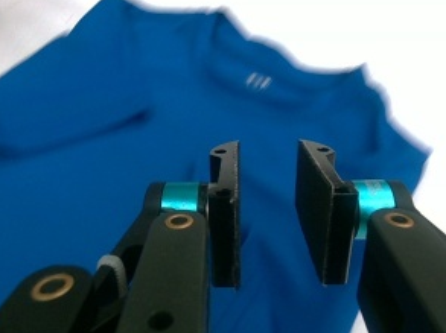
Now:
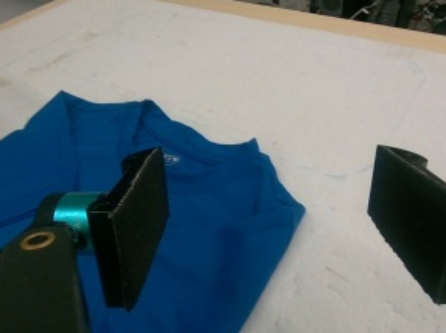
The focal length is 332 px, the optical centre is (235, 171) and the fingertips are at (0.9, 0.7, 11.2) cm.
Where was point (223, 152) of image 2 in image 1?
[320, 82]
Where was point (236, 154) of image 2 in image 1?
[338, 84]
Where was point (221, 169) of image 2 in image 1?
[321, 99]
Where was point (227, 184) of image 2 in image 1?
[331, 116]
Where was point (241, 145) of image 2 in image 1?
[343, 75]
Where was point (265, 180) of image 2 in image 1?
[380, 116]
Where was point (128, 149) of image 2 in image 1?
[206, 67]
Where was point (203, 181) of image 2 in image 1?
[300, 111]
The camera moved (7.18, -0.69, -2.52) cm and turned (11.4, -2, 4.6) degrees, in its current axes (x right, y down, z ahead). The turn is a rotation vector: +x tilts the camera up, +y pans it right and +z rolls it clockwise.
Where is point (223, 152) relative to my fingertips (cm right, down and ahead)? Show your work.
Same point in image 1: (320, 82)
Lens distortion: small
Corrected for the turn = (320, 82) rotated by (-11.4, 2, -4.6) degrees = (325, 143)
Disparity in x = 325 − 223 = 102 px
Pixels from centre = 325 − 235 = 90 px
Depth = (focal length × move right − pixels from centre × move ahead) ÷ disparity = (332 × 7.18 − 90 × (-2.52)) ÷ 102 = (2383.76 − (-226.8)) ÷ 102 = 2610.56 ÷ 102 = 25.6 cm
Right of the camera = (x − centre x) × depth ÷ focal length = (223 − 235) × 25.6 ÷ 332 = -0.9 cm
Down from the camera = (y − centre y) × depth ÷ focal length = (152 − 171) × 25.6 ÷ 332 = -1.5 cm
Offset = (right, down, depth) − fingertips = (-0.9, -1.5, 25.6) − (0.9, 0.7, 11.2) = (-1.8, -2.2, 14.4) cm
If I closed now, would that point be between the fingertips? no
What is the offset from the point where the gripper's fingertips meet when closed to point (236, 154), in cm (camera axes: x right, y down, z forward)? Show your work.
Same point in image 1: (338, 84)
Lens distortion: small
Corrected for the turn = (338, 84) rotated by (-11.4, 2, -4.6) degrees = (343, 143)
Disparity in x = 343 − 236 = 107 px
Pixels from centre = 343 − 235 = 108 px
Depth = (focal length × move right − pixels from centre × move ahead) ÷ disparity = (332 × 7.18 − 108 × (-2.52)) ÷ 107 = (2383.76 − (-272.16)) ÷ 107 = 2655.92 ÷ 107 = 24.8 cm
Right of the camera = (x − centre x) × depth ÷ focal length = (236 − 235) × 24.8 ÷ 332 = 0.1 cm
Down from the camera = (y − centre y) × depth ÷ focal length = (154 − 171) × 24.8 ÷ 332 = -1.3 cm
Offset = (right, down, depth) − fingertips = (0.1, -1.3, 24.8) − (0.9, 0.7, 11.2) = (-0.8, -2.0, 13.6) cm
If I closed now, would that point be between the fingertips? no
